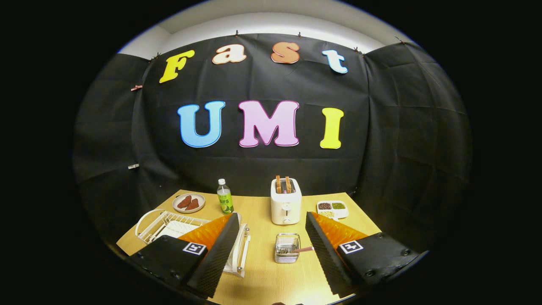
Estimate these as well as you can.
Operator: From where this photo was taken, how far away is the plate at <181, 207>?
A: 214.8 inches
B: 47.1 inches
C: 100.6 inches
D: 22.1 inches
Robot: D: 22.1 inches
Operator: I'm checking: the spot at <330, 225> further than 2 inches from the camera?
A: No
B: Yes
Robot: B: Yes
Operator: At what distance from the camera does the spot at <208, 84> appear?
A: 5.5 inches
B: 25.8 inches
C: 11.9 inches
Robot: B: 25.8 inches
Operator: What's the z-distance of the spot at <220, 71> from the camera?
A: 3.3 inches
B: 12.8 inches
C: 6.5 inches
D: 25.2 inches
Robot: D: 25.2 inches
